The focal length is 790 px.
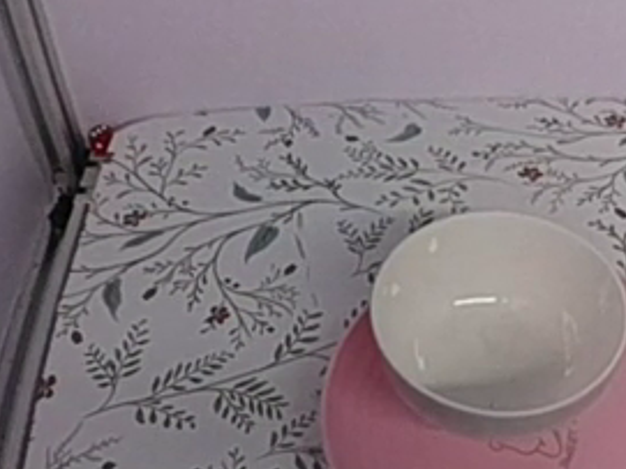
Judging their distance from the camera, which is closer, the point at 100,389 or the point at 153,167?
the point at 100,389

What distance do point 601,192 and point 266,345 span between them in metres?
0.236

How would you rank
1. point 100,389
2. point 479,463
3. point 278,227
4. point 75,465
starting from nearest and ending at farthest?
point 479,463, point 75,465, point 100,389, point 278,227

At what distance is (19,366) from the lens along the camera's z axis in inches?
19.04

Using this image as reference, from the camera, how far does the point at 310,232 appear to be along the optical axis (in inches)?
18.99

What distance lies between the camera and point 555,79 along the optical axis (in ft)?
1.808

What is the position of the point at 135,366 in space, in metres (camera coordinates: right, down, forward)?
(-0.099, 0.070, 0.424)

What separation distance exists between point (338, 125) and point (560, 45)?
167mm

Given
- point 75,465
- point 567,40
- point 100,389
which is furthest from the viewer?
point 567,40

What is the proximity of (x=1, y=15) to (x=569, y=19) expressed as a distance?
384 millimetres

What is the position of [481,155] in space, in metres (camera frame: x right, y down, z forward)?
(0.112, -0.054, 0.519)

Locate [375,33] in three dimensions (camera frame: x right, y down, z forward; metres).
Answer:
(0.040, -0.139, 0.533)

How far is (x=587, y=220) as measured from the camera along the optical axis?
18.49 inches

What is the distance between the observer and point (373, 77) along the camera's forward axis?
1.833 ft

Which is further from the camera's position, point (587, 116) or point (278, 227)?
point (587, 116)

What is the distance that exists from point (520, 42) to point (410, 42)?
0.254 ft

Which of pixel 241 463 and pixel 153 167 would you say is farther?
pixel 153 167

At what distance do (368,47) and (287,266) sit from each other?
0.176 metres

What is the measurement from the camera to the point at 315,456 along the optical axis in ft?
1.226

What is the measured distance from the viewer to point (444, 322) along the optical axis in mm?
380

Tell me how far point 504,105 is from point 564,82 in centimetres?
4.8

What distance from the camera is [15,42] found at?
51.5 centimetres

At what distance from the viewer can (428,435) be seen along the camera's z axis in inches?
14.37
